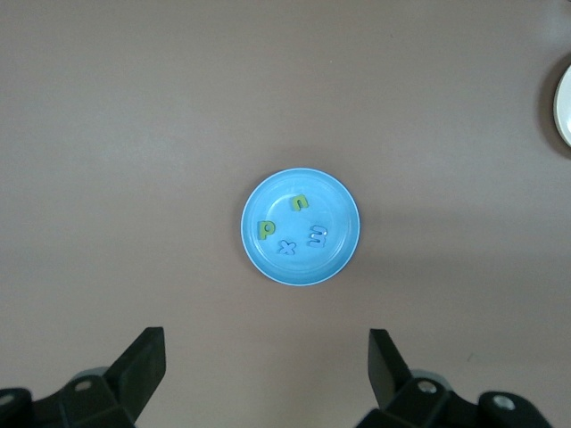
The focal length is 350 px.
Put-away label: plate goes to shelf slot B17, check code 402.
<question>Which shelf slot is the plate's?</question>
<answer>Slot B17</answer>
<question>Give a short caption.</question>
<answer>Small letters on a plate below a gripper</answer>
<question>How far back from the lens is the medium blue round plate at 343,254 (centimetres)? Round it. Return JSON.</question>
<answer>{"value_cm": 59}</answer>
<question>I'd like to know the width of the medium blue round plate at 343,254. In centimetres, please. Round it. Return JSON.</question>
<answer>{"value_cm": 20}</answer>
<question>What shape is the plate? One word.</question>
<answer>Round</answer>
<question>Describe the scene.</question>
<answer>A blue plate with four small letter-shaped pieces on it sits on a plain grey-beige surface. Two black gripper fingers reach in from the bottom corners, and part of a white object shows at the right edge.</answer>
